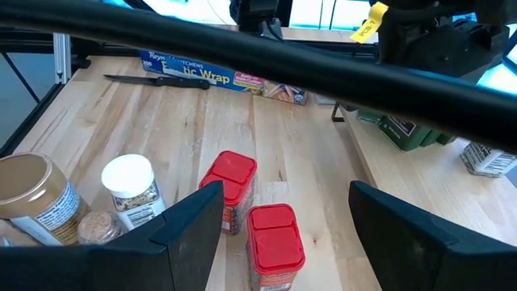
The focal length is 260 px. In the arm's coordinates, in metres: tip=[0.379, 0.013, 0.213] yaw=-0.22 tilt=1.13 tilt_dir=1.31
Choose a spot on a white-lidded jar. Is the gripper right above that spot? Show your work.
White-lidded jar: pixel (128, 173)
Where the gripper would land: below the picture
Gap right in the picture ≈ -0.130 m
Gap up in the picture ≈ 0.093 m
Picture right, in the arm's axes = (cos(yaw), sin(yaw)) = (cos(-0.22), sin(-0.22)) = (0.976, -0.218)
Picture up, in the arm's axes = (-sin(yaw), cos(yaw)) = (0.218, 0.976)
Move = gap right × picture right + gap up × picture up = -0.130 × (0.976, -0.218) + 0.093 × (0.218, 0.976) = (-0.107, 0.119) m
Goal = tip + move = (0.379, 0.013) + (-0.107, 0.119) = (0.272, 0.132) m
Length of the move = √((-0.107)² + 0.119²) = 0.160 m
Lined up (within 0.02 m)? 0.160 ≥ 0.02, so no
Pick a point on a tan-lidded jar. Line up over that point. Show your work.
Tan-lidded jar: pixel (44, 206)
Where the gripper would land: below the picture
Gap right in the picture ≈ -0.201 m
Gap up in the picture ≈ 0.064 m
Picture right, in the arm's axes = (cos(yaw), sin(yaw)) = (cos(-0.22), sin(-0.22)) = (0.976, -0.218)
Picture up, in the arm's axes = (-sin(yaw), cos(yaw)) = (0.218, 0.976)
Move = gap right × picture right + gap up × picture up = -0.201 × (0.976, -0.218) + 0.064 × (0.218, 0.976) = (-0.182, 0.106) m
Goal = tip + move = (0.379, 0.013) + (-0.182, 0.106) = (0.197, 0.119) m
Length of the move = √((-0.182)² + 0.106²) = 0.211 m
Lined up before moving (within 0.02 m)? 0.211 ≥ 0.02, so no
